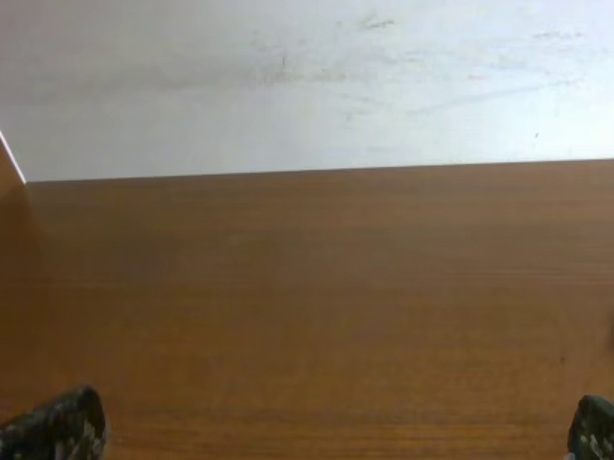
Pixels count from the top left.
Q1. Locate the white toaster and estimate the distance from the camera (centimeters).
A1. can't see any white toaster

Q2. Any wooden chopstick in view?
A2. no

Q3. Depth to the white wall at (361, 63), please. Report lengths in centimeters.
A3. 57.2

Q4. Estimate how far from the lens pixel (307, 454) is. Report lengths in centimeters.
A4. 28.2

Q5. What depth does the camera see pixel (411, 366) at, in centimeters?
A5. 32.9

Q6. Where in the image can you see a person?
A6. not in frame

